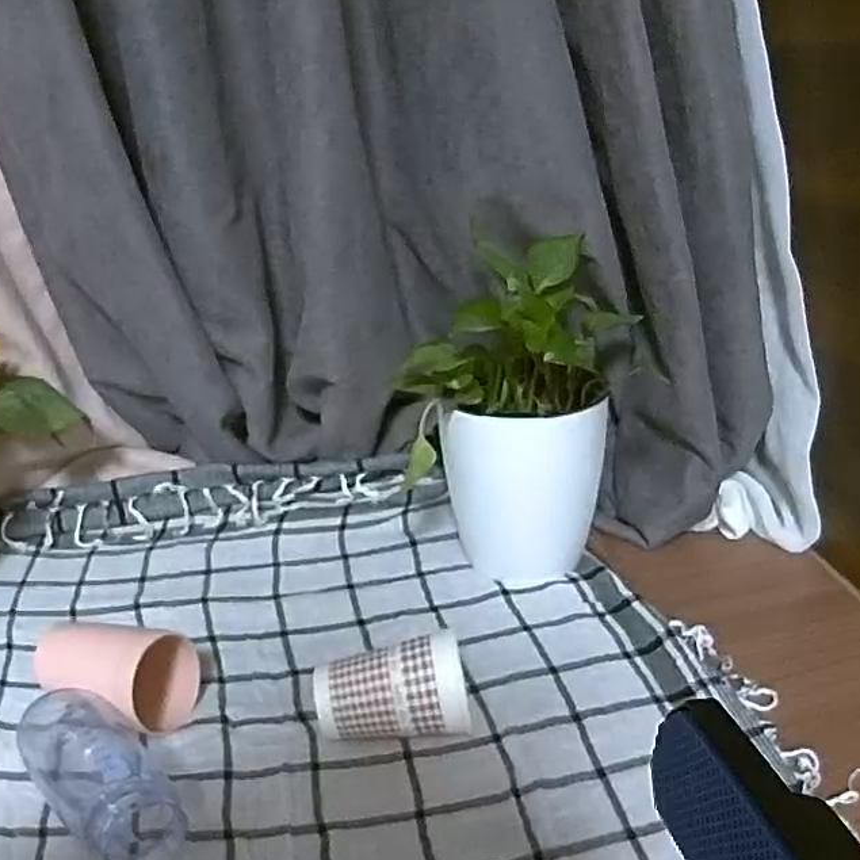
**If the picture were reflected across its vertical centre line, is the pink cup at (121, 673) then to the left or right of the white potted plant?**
right

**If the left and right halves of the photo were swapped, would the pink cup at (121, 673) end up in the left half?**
no

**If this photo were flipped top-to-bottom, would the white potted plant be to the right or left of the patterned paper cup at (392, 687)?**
right

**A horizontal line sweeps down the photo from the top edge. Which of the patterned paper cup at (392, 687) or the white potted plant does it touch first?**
the white potted plant

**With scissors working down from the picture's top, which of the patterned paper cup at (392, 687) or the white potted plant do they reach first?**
the white potted plant

